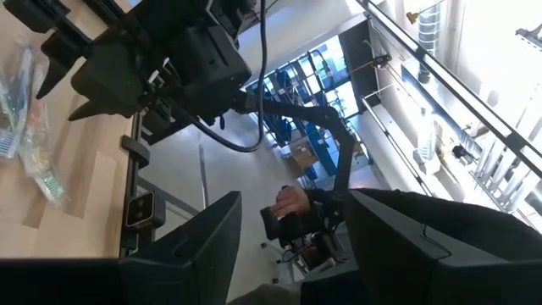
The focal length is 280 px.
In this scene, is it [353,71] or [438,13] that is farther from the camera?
[353,71]

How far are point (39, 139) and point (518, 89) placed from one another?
293.3 cm

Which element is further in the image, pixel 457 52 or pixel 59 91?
pixel 457 52

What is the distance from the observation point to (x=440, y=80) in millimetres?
2485

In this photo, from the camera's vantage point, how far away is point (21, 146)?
0.980 feet

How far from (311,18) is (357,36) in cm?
87.2

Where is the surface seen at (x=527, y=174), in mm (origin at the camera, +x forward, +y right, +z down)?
(2554, 2394, 178)

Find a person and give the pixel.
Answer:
(291, 203)

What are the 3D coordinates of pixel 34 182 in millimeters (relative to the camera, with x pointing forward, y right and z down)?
(294, -258, 30)

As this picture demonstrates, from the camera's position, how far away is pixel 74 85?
0.249 meters

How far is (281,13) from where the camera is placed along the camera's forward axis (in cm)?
418.7

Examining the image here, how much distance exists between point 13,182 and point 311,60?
4.804 metres

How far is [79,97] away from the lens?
40.8 cm

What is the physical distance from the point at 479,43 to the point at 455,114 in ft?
2.816

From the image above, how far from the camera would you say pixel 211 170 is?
2754 mm

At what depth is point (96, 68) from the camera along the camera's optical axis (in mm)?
246

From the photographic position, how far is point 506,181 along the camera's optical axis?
2.946 metres

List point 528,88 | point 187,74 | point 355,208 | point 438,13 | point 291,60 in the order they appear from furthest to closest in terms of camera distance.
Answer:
point 291,60
point 438,13
point 528,88
point 187,74
point 355,208
